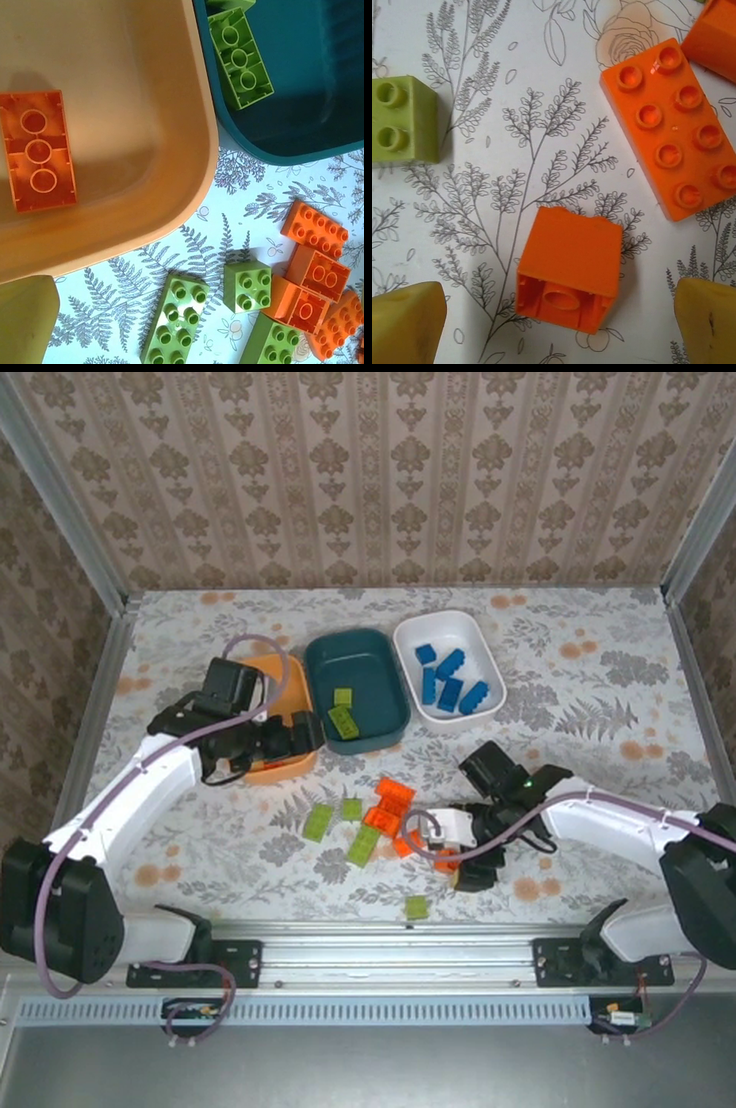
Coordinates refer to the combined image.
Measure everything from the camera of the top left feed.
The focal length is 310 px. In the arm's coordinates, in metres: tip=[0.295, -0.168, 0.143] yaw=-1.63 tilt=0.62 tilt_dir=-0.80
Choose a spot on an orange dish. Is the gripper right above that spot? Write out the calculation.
Orange dish: pixel (204, 151)
Where the gripper would land: (154, 244)
Error right in the picture: about 0.029 m
Error up in the picture: about 0.047 m
Picture right, in the arm's axes = (cos(yaw), sin(yaw)) = (cos(-1.63), sin(-1.63)) = (-0.059, -0.998)
Picture up, in the arm's axes = (-sin(yaw), cos(yaw)) = (0.998, -0.059)
Move = error right * picture right + error up * picture up = 0.029 * (-0.059, -0.998) + 0.047 * (0.998, -0.059) = (0.045, -0.032) m
Target = tip + move = (0.295, -0.168) + (0.045, -0.032) = (0.340, -0.200) m
Distance to move = sqrt(0.045^2 + (-0.032)^2) = 0.055 m
Lined up (within 0.02 m)? 0.055 >= 0.02, so no
